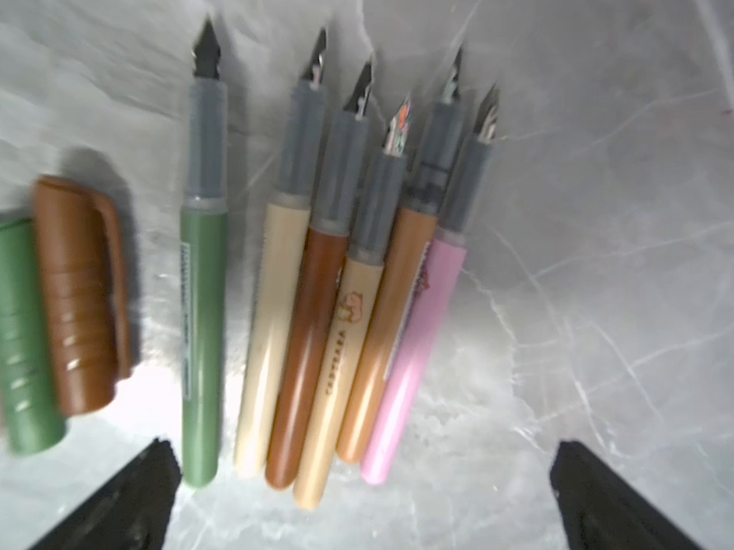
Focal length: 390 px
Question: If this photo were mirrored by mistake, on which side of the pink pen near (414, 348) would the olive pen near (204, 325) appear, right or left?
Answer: right

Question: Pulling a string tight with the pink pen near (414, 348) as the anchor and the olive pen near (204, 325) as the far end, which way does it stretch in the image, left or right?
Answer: left

